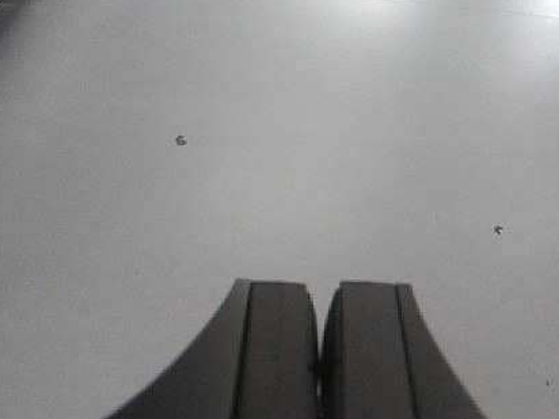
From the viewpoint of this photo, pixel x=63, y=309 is 1.28 m away.
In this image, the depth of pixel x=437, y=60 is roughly 1.83 m.
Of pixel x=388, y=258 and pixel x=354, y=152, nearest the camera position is pixel x=388, y=258.
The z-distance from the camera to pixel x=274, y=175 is 1.53 m.
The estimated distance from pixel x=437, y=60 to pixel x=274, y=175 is 0.64 m.
